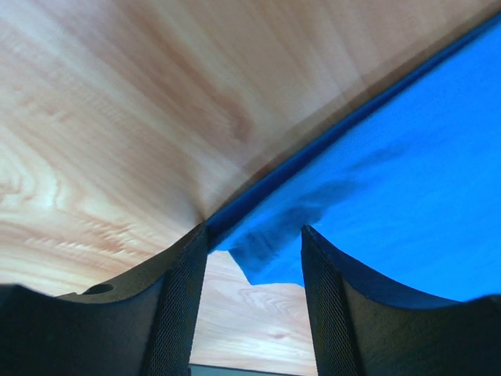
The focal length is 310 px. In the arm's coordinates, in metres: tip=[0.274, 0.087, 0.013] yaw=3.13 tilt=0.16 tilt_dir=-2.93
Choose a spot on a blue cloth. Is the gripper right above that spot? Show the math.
Blue cloth: pixel (402, 192)
Where the gripper would land: (252, 227)
Gap right in the picture ≈ 0.075 m
Gap up in the picture ≈ 0.012 m
Picture right, in the arm's axes = (cos(yaw), sin(yaw)) = (cos(3.13), sin(3.13)) = (-1.000, 0.012)
Picture up, in the arm's axes = (-sin(yaw), cos(yaw)) = (-0.012, -1.000)
Move = gap right × picture right + gap up × picture up = 0.075 × (-1.000, 0.012) + 0.012 × (-0.012, -1.000) = (-0.075, -0.011) m
New position = tip + move = (0.274, 0.087) + (-0.075, -0.011) = (0.199, 0.076) m
Length of the move = √((-0.075)² + (-0.011)²) = 0.076 m
Lined up (within 0.02 m)? 0.076 ≥ 0.02, so no
